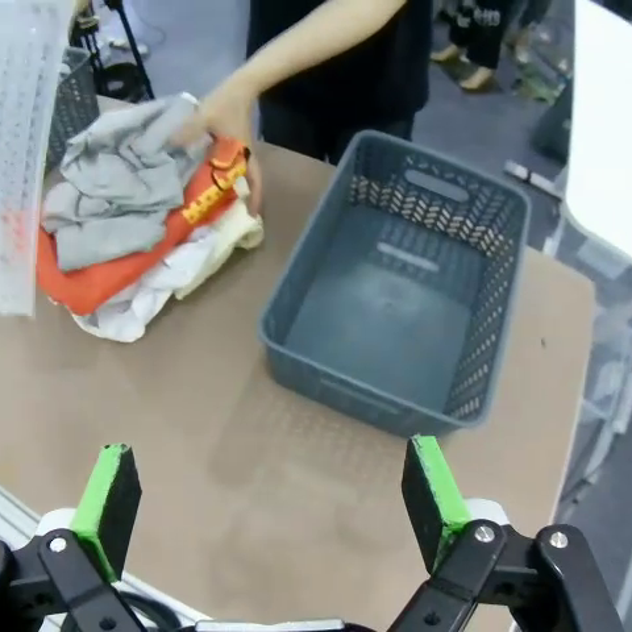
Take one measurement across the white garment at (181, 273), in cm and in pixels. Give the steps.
Physical size ~ 23.9 cm
Opposite edges: (93, 335), (260, 219)
Size in pixels = sqrt((260 - 93)**2 + (335 - 219)**2) = 203 px
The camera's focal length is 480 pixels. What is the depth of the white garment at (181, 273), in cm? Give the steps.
Distance from the camera = focal length * physical size / size in pixels = 480 * 23.9 / 203 = 56.5 cm
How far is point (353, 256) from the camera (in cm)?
60.2
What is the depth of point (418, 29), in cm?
66.1
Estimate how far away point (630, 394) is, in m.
1.404
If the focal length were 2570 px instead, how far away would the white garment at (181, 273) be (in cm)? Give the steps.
Distance from the camera = focal length * physical size / size in pixels = 2570 * 23.9 / 203 = 302.6 cm
